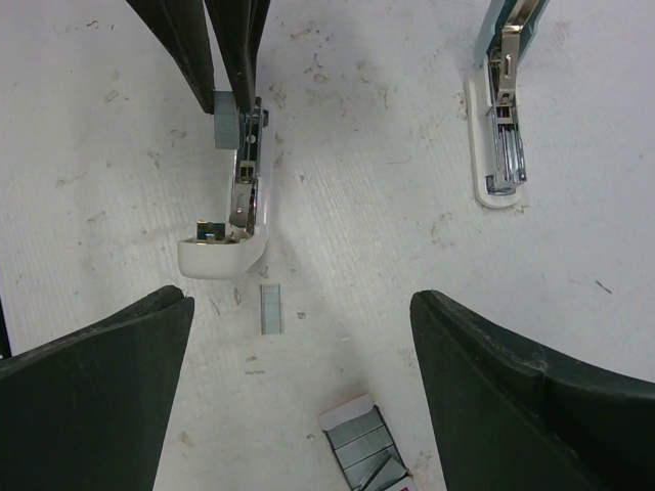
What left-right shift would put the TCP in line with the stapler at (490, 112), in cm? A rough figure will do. 12 cm to the right
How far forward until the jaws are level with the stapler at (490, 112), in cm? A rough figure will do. 17 cm
